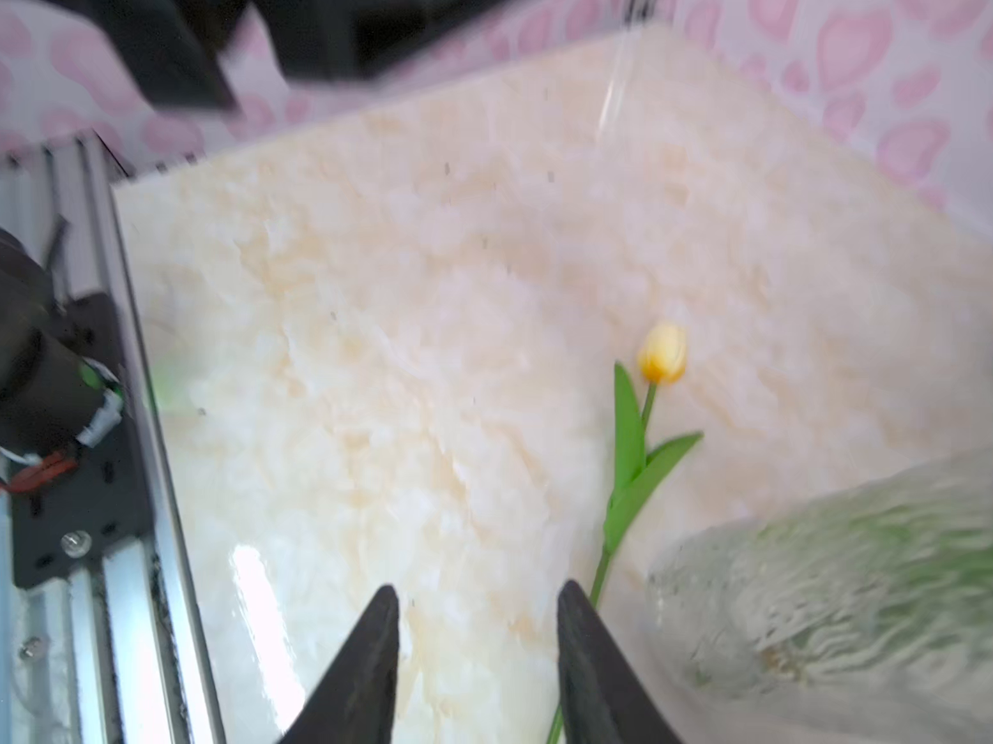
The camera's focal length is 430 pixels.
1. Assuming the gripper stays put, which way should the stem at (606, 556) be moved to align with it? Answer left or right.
left
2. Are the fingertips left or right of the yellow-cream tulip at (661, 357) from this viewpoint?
left
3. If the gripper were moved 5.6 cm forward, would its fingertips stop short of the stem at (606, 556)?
Yes.
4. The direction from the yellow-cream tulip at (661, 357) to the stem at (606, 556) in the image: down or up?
down
